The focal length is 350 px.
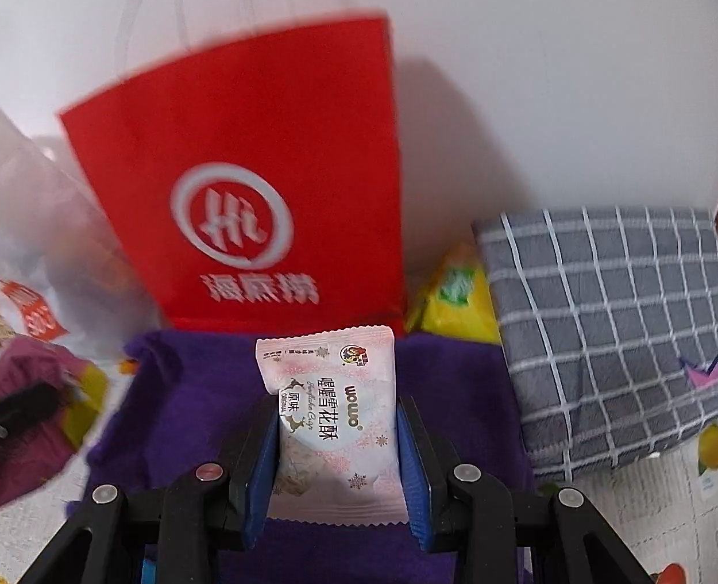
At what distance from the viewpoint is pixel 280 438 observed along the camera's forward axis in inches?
3.94

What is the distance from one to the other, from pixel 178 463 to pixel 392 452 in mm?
231

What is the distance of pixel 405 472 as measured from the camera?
0.088 m

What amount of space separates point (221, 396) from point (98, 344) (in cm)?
15.2

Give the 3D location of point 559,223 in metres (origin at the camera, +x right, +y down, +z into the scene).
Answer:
(0.187, -0.066, 0.288)

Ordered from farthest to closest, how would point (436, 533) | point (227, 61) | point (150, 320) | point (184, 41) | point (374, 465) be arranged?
point (150, 320)
point (184, 41)
point (227, 61)
point (374, 465)
point (436, 533)

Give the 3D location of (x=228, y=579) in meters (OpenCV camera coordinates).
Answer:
(-0.083, 0.187, 0.163)

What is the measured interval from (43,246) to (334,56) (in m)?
0.275

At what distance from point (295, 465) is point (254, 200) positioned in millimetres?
169

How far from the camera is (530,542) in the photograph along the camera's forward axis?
5.8 centimetres

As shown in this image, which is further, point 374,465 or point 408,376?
point 408,376

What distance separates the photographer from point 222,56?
153mm

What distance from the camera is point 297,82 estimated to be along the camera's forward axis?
16.5 cm

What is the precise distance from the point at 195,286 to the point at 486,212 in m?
0.286

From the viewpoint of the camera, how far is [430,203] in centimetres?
34.0

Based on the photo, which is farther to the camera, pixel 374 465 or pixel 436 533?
pixel 374 465

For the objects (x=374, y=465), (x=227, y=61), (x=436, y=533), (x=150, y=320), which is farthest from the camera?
(x=150, y=320)

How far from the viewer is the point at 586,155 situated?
286 millimetres

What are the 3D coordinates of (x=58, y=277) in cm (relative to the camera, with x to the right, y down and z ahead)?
(-26.4, -1.8, 23.0)

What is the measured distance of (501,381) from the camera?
0.800 ft

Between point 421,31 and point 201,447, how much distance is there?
394 mm

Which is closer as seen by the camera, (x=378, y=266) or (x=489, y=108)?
(x=378, y=266)

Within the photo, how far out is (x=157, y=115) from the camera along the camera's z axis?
0.567ft
